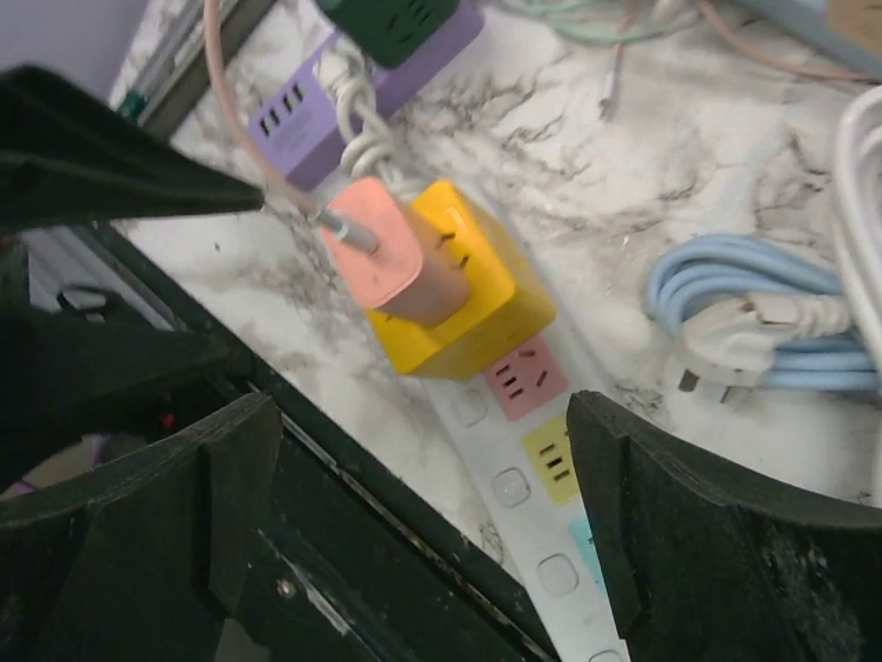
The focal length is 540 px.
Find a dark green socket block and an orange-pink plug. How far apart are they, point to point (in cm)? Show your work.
Dark green socket block: pixel (387, 28), depth: about 27.1 cm
Orange-pink plug: pixel (411, 282), depth: about 16.6 cm
Difference in the image plane: about 13.9 cm
Depth difference = 27.1 - 16.6 = 10.5 cm
Total distance = sqrt(difference in the image plane^2 + depth difference^2) = sqrt(13.9^2 + 10.5^2) = 17.4 cm
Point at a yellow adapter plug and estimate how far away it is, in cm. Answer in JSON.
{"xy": [510, 306], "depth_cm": 20.2}
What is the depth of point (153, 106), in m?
0.416
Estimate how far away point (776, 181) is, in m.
0.237
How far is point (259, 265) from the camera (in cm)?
38.1
